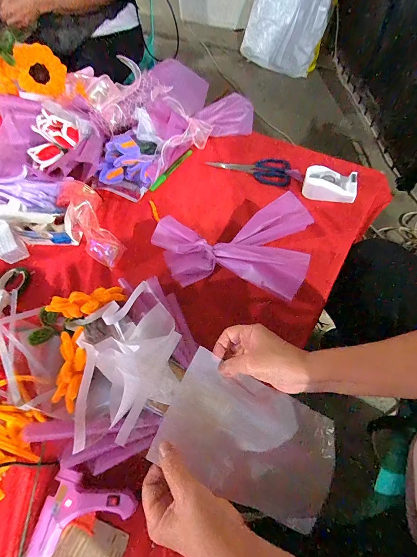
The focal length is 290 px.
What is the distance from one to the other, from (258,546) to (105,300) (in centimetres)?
33.3

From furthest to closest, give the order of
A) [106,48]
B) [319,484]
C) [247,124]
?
[106,48] > [247,124] > [319,484]

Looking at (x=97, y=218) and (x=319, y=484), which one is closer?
(x=319, y=484)

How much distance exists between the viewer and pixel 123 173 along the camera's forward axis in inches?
24.28

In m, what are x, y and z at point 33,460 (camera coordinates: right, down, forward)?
(-0.229, 0.239, 0.386)

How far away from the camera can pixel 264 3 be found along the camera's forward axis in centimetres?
190.9

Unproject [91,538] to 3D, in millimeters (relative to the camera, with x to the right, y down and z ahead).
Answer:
(-138, 308, 350)

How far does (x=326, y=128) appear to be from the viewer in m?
1.650

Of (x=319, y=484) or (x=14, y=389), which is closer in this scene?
(x=319, y=484)

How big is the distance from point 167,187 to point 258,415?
466 millimetres

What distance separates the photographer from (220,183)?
622 millimetres

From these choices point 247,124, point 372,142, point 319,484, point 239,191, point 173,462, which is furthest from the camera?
point 372,142

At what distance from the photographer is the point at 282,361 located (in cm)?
33.9

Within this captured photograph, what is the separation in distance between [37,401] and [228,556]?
30.1 centimetres

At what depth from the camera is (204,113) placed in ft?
2.318

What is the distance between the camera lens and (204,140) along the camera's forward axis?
64.7 cm

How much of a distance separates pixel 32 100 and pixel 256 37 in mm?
2039

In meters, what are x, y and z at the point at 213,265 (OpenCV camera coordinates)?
(0.009, -0.024, 0.521)

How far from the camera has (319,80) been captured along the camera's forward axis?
1846 mm

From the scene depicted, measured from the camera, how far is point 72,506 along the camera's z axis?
0.351 metres

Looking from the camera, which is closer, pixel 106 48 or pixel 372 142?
pixel 106 48

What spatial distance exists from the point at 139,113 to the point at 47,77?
271 millimetres

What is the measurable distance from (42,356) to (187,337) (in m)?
0.223
